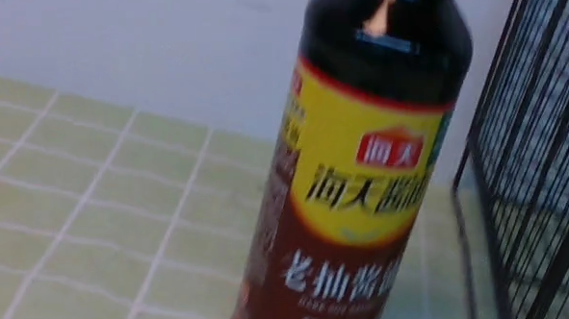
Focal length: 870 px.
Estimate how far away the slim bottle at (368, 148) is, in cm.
32.1
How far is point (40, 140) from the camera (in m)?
0.498
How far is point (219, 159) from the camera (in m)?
0.541
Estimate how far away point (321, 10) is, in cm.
29.6
